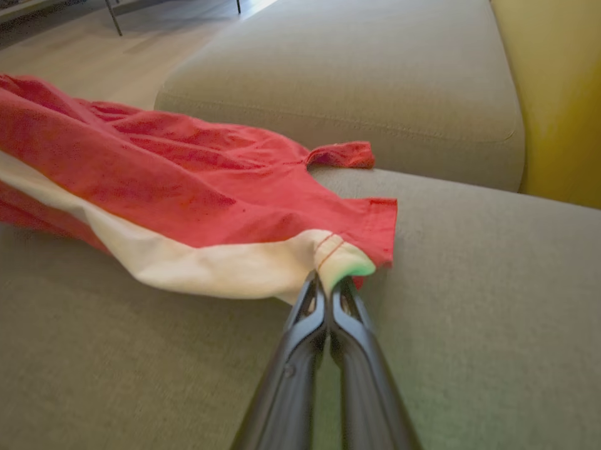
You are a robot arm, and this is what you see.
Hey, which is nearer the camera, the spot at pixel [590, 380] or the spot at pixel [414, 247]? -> spot at pixel [590, 380]
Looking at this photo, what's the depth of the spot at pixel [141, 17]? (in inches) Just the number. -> 91.5
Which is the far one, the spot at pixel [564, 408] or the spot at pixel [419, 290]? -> spot at pixel [419, 290]
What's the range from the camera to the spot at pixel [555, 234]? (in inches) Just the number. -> 8.3
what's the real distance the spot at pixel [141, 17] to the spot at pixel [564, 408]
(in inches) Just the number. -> 116.5
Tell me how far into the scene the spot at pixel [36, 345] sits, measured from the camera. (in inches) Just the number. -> 6.7
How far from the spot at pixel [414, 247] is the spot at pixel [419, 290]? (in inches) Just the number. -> 1.4
